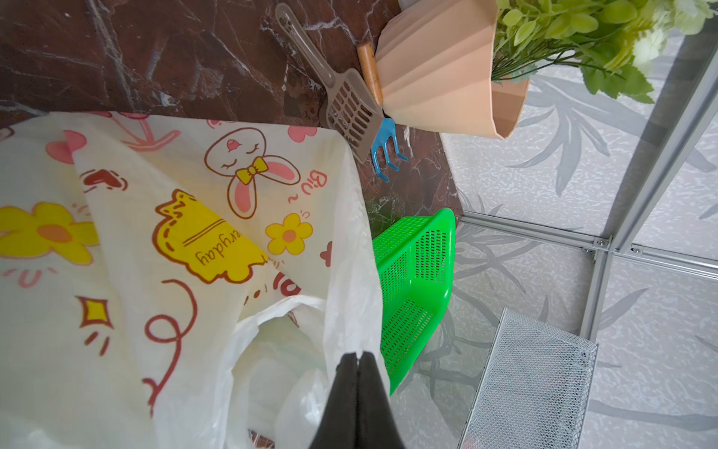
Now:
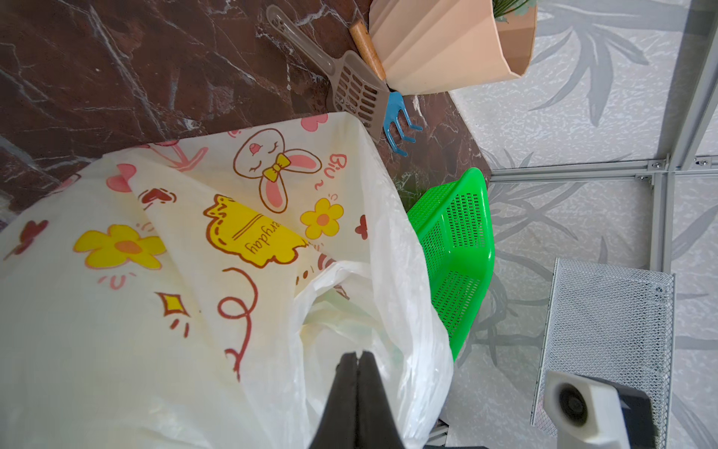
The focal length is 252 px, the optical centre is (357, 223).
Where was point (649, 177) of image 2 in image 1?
[593, 252]
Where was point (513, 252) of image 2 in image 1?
[468, 292]
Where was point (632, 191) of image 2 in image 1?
[578, 261]
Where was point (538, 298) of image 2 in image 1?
[482, 341]
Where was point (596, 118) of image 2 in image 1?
[560, 189]
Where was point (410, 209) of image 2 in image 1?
[380, 233]
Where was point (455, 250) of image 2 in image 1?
[416, 281]
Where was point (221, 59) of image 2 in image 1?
[217, 41]
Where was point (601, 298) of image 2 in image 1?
[535, 352]
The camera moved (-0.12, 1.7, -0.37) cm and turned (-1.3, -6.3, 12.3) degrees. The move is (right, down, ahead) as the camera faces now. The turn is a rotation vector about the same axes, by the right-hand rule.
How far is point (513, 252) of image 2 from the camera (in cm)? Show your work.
In image 1: (468, 292)
Lens distortion: small
Without the rotation = (468, 292) rotated by (1.3, 6.3, -12.3) degrees = (515, 260)
Parallax in y = 260 - 252 = 8 px, too small to triangulate
Depth by eye ≈ 75.3 cm
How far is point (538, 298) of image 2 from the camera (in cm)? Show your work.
In image 1: (482, 341)
Lens distortion: small, but non-square pixels can throw off triangulation
Depth by eye ≈ 67.5 cm
